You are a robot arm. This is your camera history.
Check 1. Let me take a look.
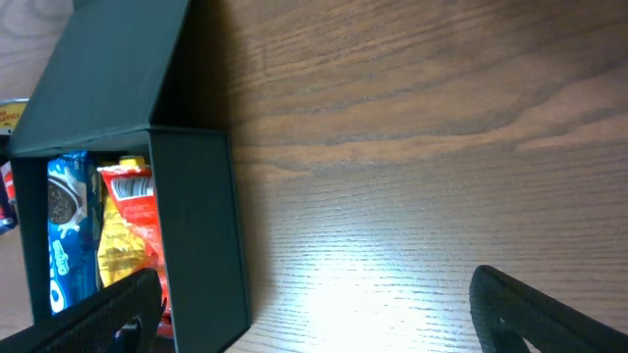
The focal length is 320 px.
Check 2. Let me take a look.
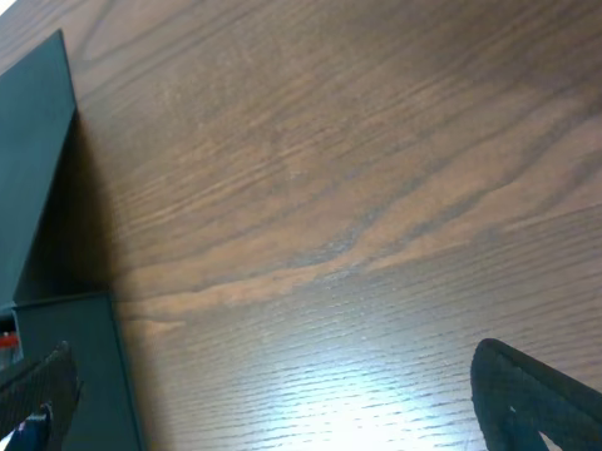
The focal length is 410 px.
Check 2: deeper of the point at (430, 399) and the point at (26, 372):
The point at (430, 399).
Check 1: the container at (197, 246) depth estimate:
237 mm.
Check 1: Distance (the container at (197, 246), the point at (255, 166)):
79 mm.
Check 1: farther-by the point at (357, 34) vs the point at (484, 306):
142 mm.
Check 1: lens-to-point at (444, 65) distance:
204 mm.
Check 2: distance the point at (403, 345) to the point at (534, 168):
116 mm.
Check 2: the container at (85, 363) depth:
284 mm.
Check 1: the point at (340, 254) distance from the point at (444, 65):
152 mm.
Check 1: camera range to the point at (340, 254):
245 mm.
